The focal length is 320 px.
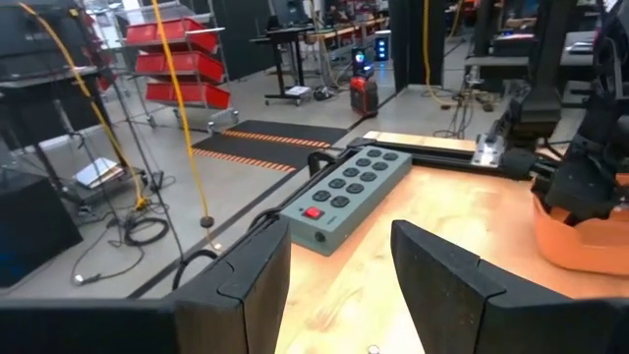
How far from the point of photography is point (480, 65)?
123.9 centimetres

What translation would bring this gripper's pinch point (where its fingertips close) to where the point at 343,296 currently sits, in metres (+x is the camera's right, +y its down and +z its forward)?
(0.027, 0.146, 0.345)

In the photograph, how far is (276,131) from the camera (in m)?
4.66

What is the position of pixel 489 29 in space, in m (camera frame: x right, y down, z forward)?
(0.656, -0.575, 1.198)

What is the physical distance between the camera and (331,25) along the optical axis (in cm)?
530.7

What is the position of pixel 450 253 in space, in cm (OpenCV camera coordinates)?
(3.4, 1.8, 8.0)

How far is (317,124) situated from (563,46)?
14.015 ft

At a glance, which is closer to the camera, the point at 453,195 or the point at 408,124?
the point at 453,195

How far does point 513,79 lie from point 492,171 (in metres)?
0.67

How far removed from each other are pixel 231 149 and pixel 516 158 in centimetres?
406.1

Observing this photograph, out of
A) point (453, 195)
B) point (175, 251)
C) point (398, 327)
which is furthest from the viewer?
point (175, 251)

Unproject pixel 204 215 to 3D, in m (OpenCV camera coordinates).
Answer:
(-0.989, 0.304, 2.794)

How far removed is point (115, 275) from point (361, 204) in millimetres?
2452

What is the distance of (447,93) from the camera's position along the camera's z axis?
5.02 metres

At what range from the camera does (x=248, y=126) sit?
199.59 inches

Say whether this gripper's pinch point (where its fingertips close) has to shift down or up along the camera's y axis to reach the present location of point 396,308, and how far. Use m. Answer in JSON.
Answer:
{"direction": "down", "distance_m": 0.150}

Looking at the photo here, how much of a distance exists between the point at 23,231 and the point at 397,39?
4926mm

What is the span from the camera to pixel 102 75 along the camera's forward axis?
3.44 m

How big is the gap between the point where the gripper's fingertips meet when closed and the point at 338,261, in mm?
435

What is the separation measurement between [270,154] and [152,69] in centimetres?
288.2

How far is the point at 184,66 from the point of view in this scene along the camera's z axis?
16.242ft

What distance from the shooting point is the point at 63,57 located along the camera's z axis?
3.38m

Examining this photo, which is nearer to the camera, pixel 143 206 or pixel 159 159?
pixel 143 206

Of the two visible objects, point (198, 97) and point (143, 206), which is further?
point (198, 97)

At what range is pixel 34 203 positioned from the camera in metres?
2.51

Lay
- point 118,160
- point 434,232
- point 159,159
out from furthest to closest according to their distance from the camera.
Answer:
point 159,159 → point 118,160 → point 434,232

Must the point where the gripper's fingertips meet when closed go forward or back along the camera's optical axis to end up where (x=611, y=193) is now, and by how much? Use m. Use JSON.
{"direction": "forward", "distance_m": 0.252}
